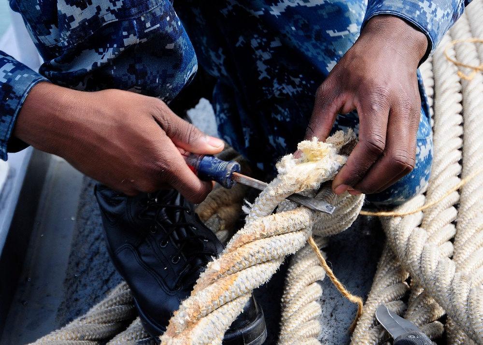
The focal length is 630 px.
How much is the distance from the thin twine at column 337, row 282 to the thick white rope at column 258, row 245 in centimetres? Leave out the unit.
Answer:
11.3
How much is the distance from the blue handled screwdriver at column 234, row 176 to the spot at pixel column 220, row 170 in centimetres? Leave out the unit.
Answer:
1.5
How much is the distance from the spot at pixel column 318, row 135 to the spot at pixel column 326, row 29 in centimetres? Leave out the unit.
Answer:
19.1
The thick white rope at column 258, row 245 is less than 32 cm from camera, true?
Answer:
Nope
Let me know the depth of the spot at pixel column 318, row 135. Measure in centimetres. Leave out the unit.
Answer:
66.1
